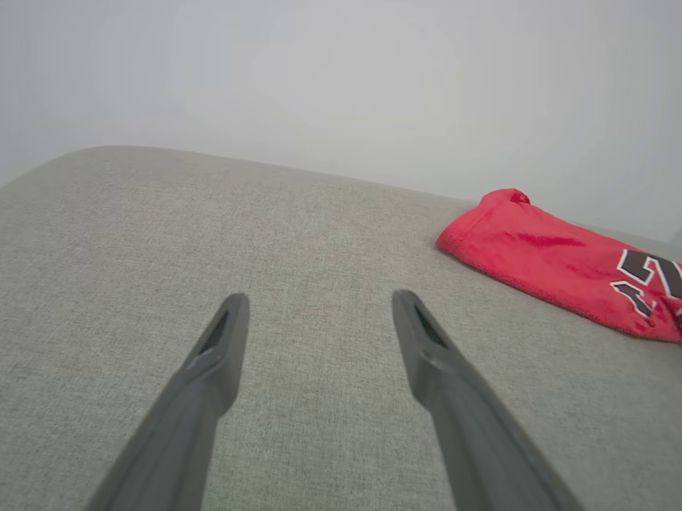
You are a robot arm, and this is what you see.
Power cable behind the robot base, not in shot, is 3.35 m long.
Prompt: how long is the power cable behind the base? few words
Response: 3.35 m long

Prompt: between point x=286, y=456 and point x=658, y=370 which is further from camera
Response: Point x=658, y=370.

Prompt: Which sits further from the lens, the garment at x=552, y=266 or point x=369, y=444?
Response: The garment at x=552, y=266.

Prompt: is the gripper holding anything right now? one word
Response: No

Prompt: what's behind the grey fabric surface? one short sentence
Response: A plain pale wall is behind the grey surface.

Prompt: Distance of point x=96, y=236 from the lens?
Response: 279 millimetres.

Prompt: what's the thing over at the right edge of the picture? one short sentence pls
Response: It's a piece of red fabric with black and white markings.

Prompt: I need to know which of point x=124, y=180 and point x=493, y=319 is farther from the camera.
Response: Point x=124, y=180.

